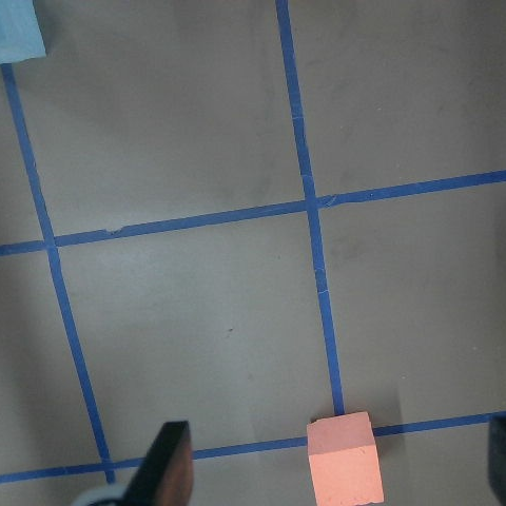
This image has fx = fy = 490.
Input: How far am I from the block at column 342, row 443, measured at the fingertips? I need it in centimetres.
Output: Looks like 30.6 cm.
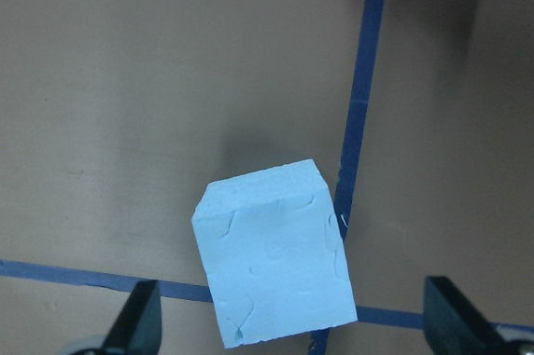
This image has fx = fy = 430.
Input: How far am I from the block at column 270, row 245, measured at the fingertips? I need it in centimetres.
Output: Looks like 2.5 cm.
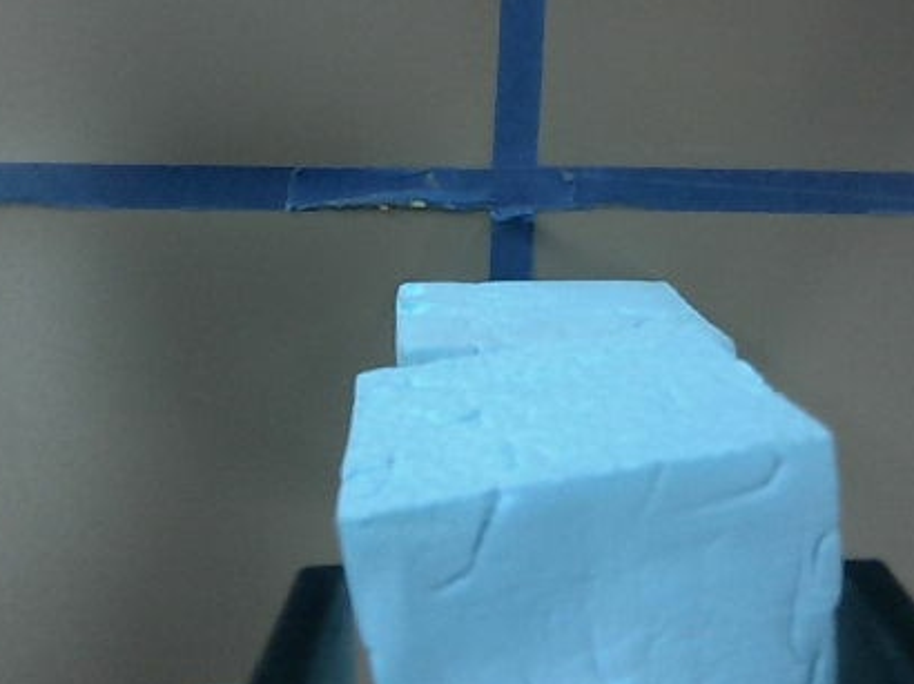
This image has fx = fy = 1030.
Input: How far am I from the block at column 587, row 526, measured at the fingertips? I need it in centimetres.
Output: Looks like 3.7 cm.
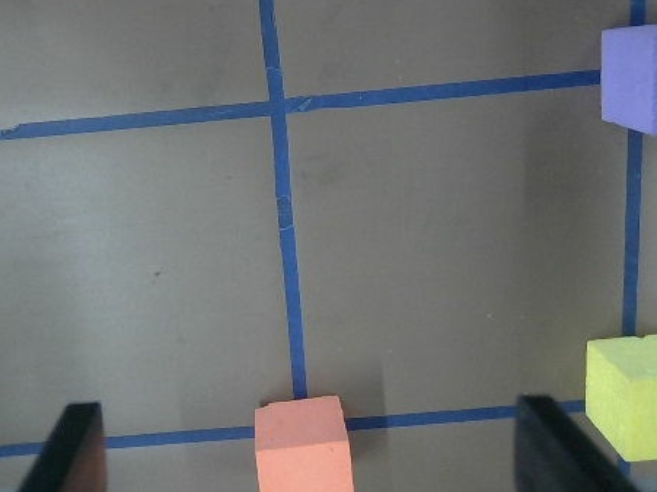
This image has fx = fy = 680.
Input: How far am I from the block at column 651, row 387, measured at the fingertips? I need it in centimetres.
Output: Looks like 36.6 cm.
